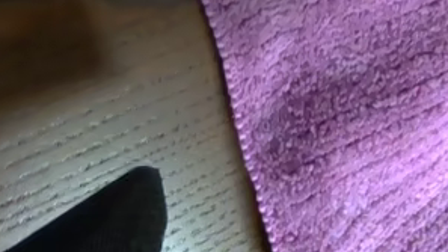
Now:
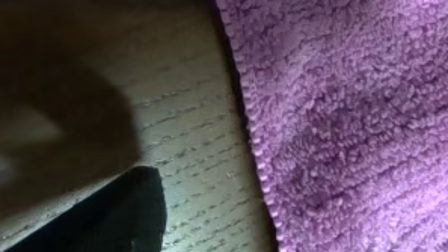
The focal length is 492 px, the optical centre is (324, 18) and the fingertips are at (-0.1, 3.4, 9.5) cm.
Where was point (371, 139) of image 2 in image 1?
[339, 116]
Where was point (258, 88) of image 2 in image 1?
[238, 70]
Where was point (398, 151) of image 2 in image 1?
[363, 126]
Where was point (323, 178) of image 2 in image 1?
[296, 149]
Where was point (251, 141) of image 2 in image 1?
[233, 116]
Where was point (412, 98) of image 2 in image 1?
[377, 82]
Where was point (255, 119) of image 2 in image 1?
[236, 98]
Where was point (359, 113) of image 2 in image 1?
[329, 95]
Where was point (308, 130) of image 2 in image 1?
[284, 109]
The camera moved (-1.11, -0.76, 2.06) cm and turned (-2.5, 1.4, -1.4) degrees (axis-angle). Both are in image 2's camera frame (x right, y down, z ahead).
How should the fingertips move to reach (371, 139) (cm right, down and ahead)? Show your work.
Match in image 1: (339, 116)
Lens distortion: small
Corrected for the turn = (339, 116) rotated by (2.5, -1.4, 1.4) degrees = (325, 94)
Disparity in x = 325 - 371 = -46 px
Pixels from centre = 325 - 324 = 1 px
Depth = (focal length * move right - pixels from centre * move ahead) / disparity = (492 * (-1.11) - 1 * 2.06) / (-46) = (-546.12 - 2.06) / (-46) = -548.18 / (-46) = 11.9 cm
Right of the camera = (x - centre x) * depth / focal length = (371 - 324) * 11.9 / 492 = 1.1 cm
Down from the camera = (y - centre y) * depth / focal length = (139 - 18) * 11.9 / 492 = 2.9 cm
Offset = (right, down, depth) - fingertips = (1.1, 2.9, 11.9) - (-0.1, 3.4, 9.5) = (1.2, -0.5, 2.4) cm
Between the fingers? no
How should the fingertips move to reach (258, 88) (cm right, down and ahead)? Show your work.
Match in image 1: (238, 70)
Lens distortion: small
Corrected for the turn = (238, 70) rotated by (2.5, -1.4, 1.4) degrees = (225, 46)
Disparity in y = 46 - 88 = -42 px
Pixels from centre = 46 - 18 = 28 px
Depth = (focal length * move down - pixels from centre * move ahead) / disparity = (492 * (-0.76) - 28 * 2.06) / (-42) = (-373.92 - 57.68) / (-42) = -431.6 / (-42) = 10.3 cm
Right of the camera = (x - centre x) * depth / focal length = (258 - 324) * 10.3 / 492 = -1.4 cm
Down from the camera = (y - centre y) * depth / focal length = (88 - 18) * 10.3 / 492 = 1.5 cm
Offset = (right, down, depth) - fingertips = (-1.4, 1.5, 10.3) - (-0.1, 3.4, 9.5) = (-1.3, -1.9, 0.8) cm
Between the fingers? no
